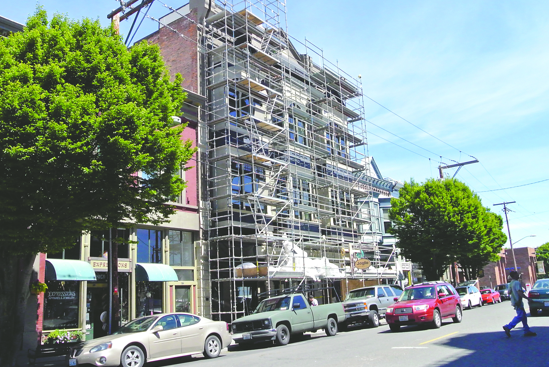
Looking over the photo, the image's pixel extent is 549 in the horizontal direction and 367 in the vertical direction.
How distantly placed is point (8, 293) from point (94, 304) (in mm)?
6407

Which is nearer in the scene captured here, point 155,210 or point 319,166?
point 155,210

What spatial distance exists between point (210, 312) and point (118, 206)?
11394 mm

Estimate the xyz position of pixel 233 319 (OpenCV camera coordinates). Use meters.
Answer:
(-1.98, 6.57, 23.62)

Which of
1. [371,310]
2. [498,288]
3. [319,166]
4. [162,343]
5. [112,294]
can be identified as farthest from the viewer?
[498,288]

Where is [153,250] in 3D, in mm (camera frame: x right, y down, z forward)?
(-5307, 2959, 21459)

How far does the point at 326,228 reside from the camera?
101 ft

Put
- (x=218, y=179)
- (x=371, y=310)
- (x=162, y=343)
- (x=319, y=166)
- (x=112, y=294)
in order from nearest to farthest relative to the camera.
(x=162, y=343) < (x=112, y=294) < (x=371, y=310) < (x=218, y=179) < (x=319, y=166)

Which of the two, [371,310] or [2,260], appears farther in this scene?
[371,310]

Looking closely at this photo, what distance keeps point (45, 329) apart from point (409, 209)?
25706mm

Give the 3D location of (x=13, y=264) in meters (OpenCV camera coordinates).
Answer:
(-6.93, 2.16, 13.12)

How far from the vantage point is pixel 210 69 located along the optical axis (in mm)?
26613

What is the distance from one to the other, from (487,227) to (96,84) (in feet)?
113

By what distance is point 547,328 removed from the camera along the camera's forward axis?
13.8 metres

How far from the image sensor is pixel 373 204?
3930 cm

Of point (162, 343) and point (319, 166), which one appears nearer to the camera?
point (162, 343)

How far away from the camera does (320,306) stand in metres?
17.6

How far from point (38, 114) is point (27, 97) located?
45cm

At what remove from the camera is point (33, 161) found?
11.5 metres

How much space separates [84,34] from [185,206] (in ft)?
34.3

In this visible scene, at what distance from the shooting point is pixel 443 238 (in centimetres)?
3458

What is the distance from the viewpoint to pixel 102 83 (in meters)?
13.1

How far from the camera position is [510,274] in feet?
38.5
